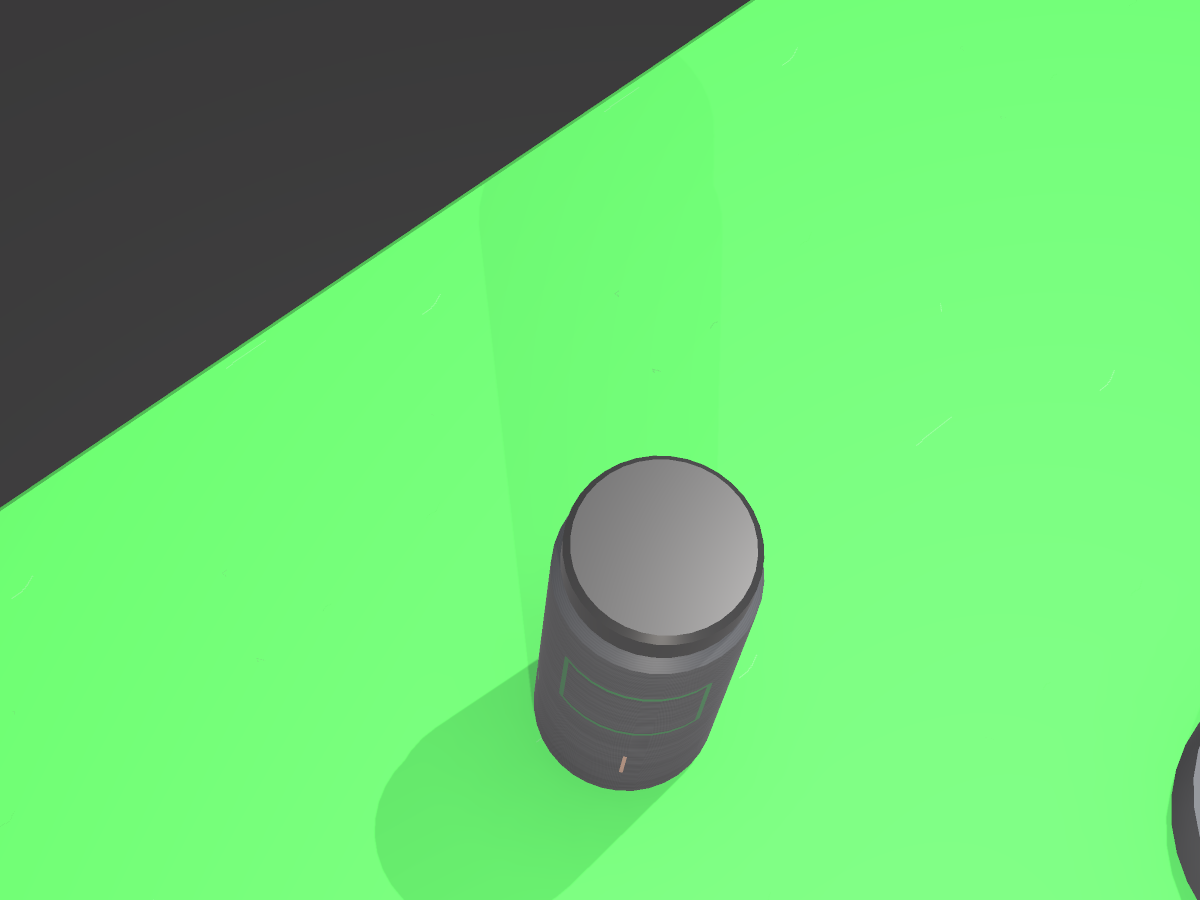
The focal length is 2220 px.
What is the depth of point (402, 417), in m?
0.777
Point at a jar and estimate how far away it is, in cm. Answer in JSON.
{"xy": [645, 620], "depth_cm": 59.3}
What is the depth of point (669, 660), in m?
0.607
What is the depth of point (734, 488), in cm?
61.1
